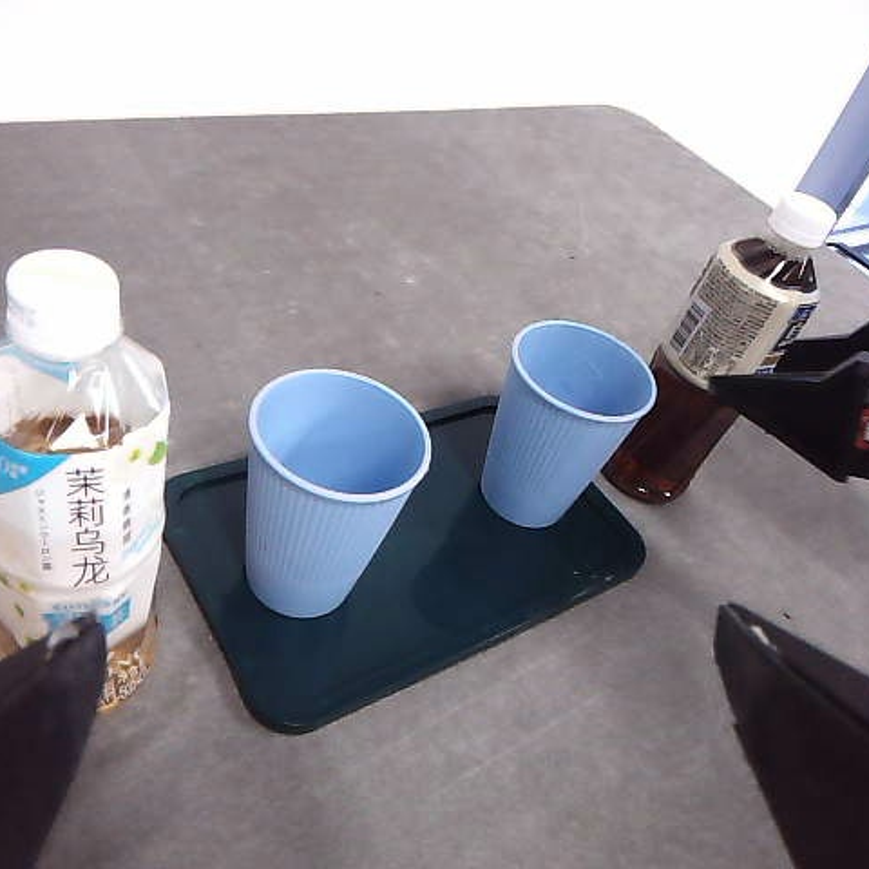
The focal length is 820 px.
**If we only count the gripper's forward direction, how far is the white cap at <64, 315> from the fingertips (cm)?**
12.8 centimeters

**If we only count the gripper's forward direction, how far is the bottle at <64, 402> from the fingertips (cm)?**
13.2 centimeters

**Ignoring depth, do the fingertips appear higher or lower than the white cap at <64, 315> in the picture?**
lower

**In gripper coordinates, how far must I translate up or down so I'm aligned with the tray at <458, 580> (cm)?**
down 17.1 centimeters

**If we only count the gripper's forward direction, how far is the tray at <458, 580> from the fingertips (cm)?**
30.5 centimeters

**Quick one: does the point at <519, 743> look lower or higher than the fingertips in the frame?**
lower

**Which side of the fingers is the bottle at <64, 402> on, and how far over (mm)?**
left 107 millimeters

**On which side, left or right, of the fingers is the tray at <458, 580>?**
right

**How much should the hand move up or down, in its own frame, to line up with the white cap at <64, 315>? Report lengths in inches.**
up 0.8 inches

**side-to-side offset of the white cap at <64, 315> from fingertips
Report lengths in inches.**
left 4.0 inches

